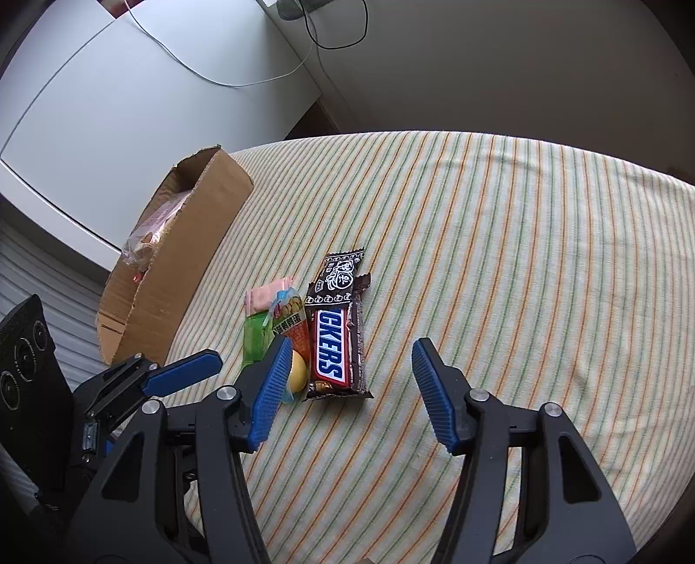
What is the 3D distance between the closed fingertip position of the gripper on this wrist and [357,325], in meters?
0.017

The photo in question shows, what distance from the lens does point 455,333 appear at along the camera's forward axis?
130 mm

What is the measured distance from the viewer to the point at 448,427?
67 millimetres

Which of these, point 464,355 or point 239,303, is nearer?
point 464,355

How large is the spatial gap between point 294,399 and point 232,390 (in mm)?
85

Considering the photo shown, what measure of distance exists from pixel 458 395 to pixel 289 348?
0.244 feet

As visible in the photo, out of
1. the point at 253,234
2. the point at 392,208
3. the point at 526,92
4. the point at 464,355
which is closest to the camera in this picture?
the point at 464,355

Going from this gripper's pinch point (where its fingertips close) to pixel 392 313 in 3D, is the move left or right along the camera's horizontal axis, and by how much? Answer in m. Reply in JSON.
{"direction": "right", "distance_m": 0.023}

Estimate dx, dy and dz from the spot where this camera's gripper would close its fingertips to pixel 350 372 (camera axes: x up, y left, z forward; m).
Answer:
(-0.012, 0.000, -0.001)

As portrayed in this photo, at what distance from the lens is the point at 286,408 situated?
15.0cm

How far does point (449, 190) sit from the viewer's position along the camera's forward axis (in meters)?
0.167

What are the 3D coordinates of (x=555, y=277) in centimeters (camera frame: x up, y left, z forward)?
(-0.2, -11.3, 11.5)

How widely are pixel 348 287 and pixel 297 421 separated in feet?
0.288

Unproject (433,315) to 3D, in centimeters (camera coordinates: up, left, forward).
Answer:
(-2.2, -4.6, 13.9)

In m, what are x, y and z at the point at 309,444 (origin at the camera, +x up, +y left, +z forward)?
(-0.100, 0.023, 0.133)

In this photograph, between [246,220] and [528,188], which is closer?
[528,188]

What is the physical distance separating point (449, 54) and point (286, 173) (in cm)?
44.1

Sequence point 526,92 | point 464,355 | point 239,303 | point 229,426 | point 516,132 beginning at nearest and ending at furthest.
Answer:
point 229,426 → point 464,355 → point 239,303 → point 526,92 → point 516,132

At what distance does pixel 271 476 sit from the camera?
0.130 metres

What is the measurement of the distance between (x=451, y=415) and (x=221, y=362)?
0.464ft

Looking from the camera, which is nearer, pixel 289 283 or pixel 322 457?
pixel 322 457

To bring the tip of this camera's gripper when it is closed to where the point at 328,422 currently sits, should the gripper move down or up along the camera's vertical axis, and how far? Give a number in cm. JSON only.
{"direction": "down", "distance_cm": 4.8}

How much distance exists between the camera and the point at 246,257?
0.752ft

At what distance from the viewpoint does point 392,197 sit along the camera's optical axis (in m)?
0.185

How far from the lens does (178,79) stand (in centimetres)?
32.5

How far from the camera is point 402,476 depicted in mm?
106
